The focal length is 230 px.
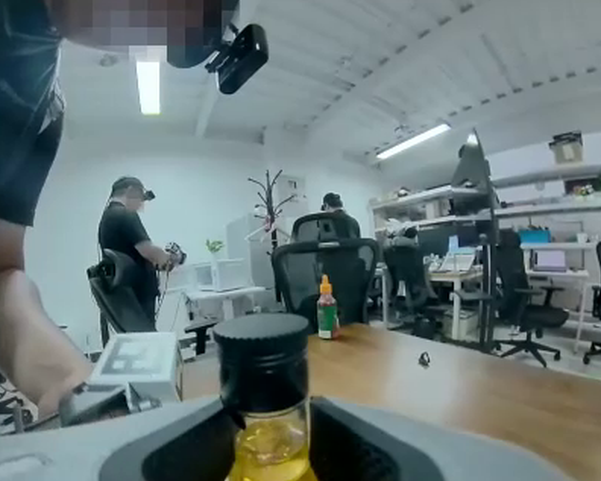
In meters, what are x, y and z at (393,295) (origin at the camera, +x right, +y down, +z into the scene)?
(1.091, 0.604, 2.545)

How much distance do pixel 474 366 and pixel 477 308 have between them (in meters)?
2.873

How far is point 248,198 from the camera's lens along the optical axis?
3.111 meters

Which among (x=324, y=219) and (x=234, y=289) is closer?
(x=324, y=219)

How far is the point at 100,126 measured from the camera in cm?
219.7

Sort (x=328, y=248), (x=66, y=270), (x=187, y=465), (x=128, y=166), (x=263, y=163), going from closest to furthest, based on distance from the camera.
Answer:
1. (x=187, y=465)
2. (x=328, y=248)
3. (x=66, y=270)
4. (x=128, y=166)
5. (x=263, y=163)

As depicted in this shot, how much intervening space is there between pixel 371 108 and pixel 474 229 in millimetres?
1915

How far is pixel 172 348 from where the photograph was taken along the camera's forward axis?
0.172m

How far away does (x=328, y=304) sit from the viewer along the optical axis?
0.614 m

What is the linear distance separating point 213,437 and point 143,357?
141mm

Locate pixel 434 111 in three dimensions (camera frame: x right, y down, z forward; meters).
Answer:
(1.915, -1.881, 2.984)

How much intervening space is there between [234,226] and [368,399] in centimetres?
249.9

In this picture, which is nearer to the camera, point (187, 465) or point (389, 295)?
point (187, 465)

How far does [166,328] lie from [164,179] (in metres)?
1.803

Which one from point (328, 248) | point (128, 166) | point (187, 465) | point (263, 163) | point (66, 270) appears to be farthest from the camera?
point (263, 163)

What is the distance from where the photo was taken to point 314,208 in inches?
138.91

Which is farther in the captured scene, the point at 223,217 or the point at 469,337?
the point at 223,217

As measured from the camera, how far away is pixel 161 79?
6.276ft

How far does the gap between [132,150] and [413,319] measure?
393.0 centimetres

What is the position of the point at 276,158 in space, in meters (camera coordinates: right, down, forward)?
(-0.323, -1.191, 3.305)

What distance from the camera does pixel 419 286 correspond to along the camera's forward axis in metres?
2.215

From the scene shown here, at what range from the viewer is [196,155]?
2818 millimetres

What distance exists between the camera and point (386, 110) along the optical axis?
2900 mm
